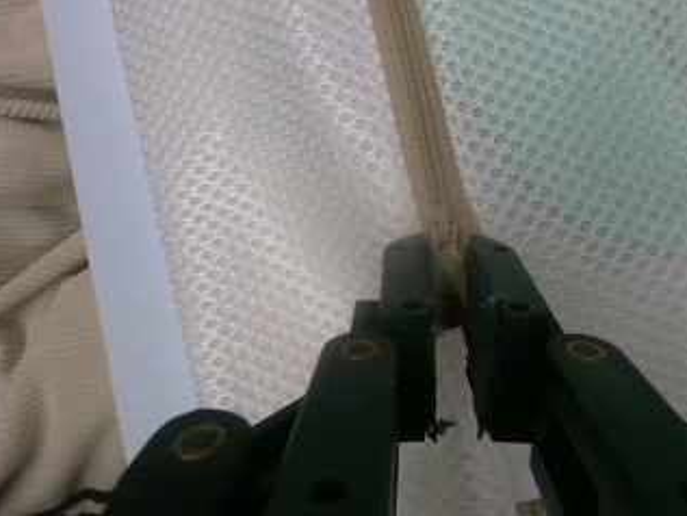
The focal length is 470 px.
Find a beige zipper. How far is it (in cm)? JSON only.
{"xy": [445, 209], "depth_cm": 10.9}
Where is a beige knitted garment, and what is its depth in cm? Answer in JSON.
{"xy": [29, 445], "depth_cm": 20.1}
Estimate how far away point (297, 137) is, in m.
0.140
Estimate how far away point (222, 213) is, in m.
0.141
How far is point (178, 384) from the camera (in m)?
0.143
